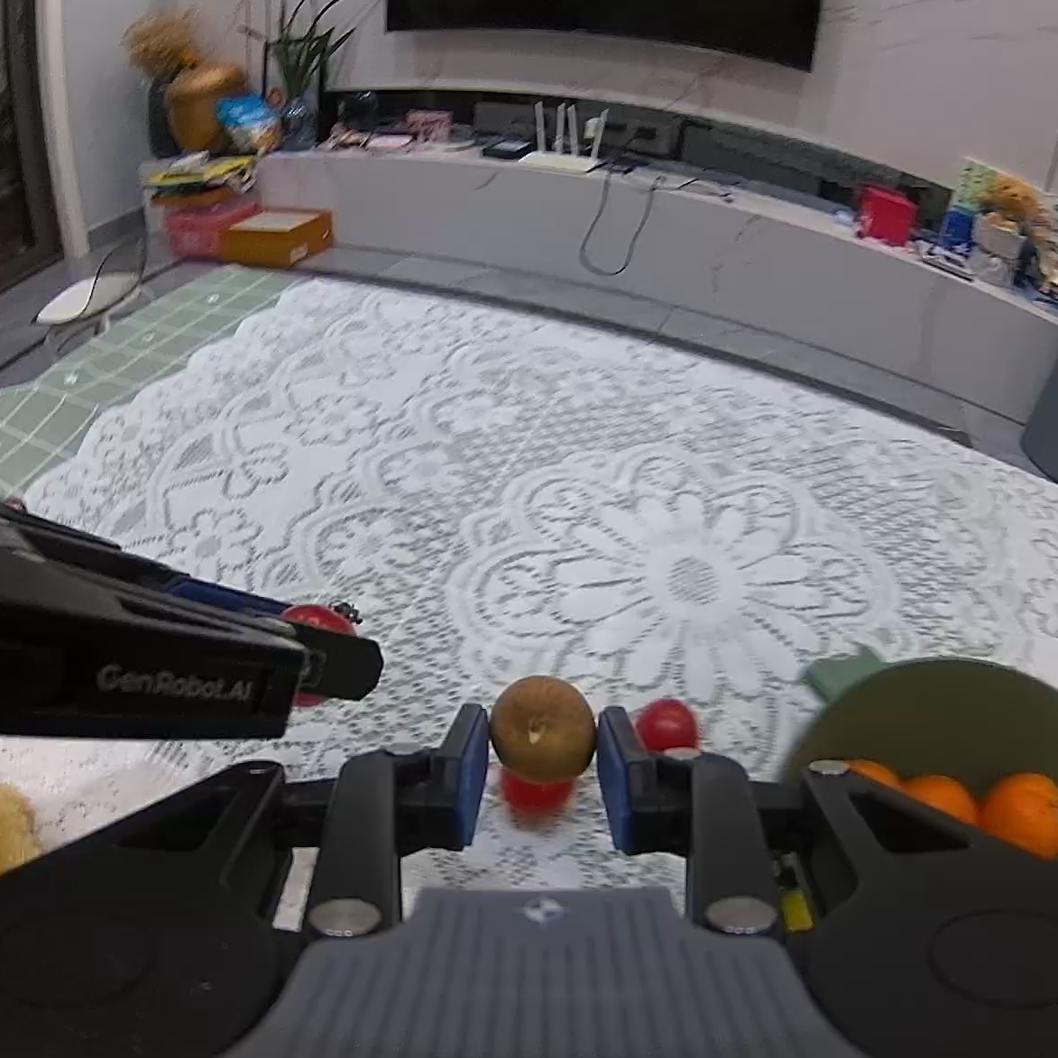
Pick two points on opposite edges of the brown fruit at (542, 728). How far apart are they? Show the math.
True size: about 2.5 cm
Endpoints: (542, 676), (542, 784)
Size in pixels = 784 - 676 = 108 px
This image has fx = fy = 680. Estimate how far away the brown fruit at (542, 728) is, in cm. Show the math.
Distance from the camera = focal length * true size / size in pixels = 680 * 2.5 / 108 = 15.7 cm
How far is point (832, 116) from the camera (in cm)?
138.2
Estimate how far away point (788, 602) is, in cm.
36.0
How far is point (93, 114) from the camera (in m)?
1.732
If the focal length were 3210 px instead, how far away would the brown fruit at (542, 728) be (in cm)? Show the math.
Distance from the camera = focal length * true size / size in pixels = 3210 * 2.5 / 108 = 74.3 cm
